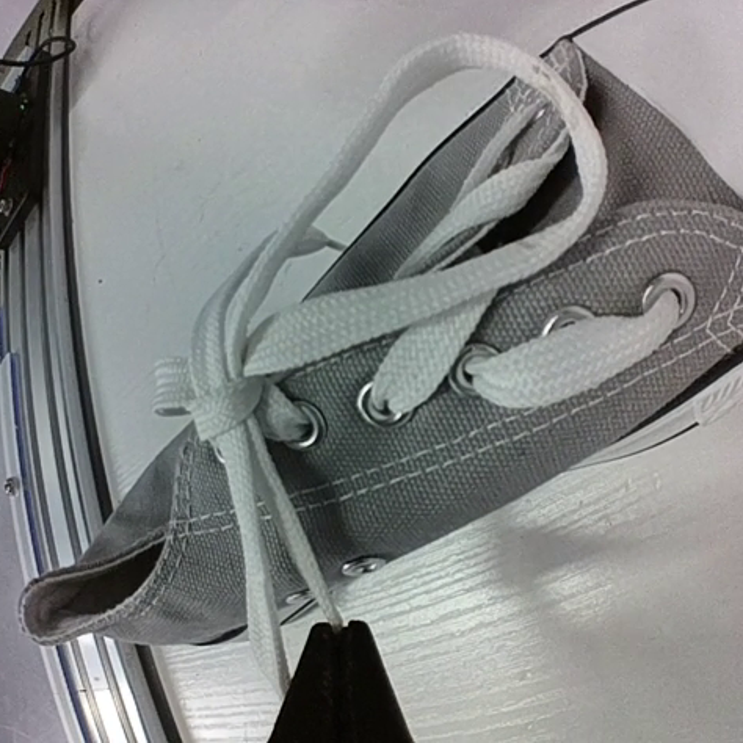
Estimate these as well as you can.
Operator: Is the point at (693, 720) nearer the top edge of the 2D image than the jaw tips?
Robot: No.
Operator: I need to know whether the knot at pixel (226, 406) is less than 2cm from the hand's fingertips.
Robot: No.
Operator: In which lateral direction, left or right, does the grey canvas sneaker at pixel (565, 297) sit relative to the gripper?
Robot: Right.
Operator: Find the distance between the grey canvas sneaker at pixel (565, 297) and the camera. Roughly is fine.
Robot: 8cm.
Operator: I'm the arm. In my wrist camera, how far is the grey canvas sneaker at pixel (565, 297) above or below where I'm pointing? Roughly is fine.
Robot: Up 6cm.
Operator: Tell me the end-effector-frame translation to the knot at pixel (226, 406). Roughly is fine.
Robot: Left 2cm, then up 4cm, then forward 1cm.
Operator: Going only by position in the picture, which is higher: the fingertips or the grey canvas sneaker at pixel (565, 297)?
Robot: The grey canvas sneaker at pixel (565, 297).
